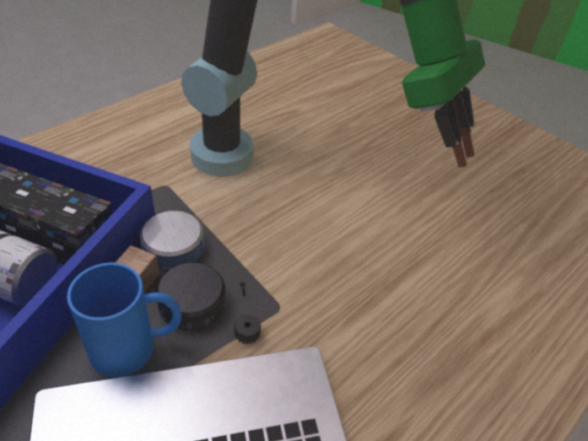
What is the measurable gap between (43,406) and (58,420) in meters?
0.024

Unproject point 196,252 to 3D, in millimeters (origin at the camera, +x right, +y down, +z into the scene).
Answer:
(-132, 43, 728)

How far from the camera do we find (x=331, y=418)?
0.584 m

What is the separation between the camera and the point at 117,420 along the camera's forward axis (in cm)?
56.6

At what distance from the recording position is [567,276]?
774 millimetres

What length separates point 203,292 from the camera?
2.175ft

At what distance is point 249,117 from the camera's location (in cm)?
99.8

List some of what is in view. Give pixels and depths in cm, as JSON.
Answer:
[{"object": "mug", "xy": [121, 331], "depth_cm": 55.9}, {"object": "can", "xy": [173, 239], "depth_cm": 72.1}, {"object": "box", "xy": [29, 207], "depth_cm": 68.6}]

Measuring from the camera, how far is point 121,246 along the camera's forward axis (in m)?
0.712

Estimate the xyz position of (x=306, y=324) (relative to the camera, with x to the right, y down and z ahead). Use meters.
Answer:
(0.016, 0.131, 0.684)

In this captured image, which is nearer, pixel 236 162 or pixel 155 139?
pixel 236 162

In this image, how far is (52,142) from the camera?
0.906m

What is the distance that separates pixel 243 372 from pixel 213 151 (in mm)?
382

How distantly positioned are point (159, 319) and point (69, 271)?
12.3 cm

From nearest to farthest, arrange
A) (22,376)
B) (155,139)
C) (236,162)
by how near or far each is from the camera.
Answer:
1. (22,376)
2. (236,162)
3. (155,139)

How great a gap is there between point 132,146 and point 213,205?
0.204 meters

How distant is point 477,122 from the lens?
1.039 meters
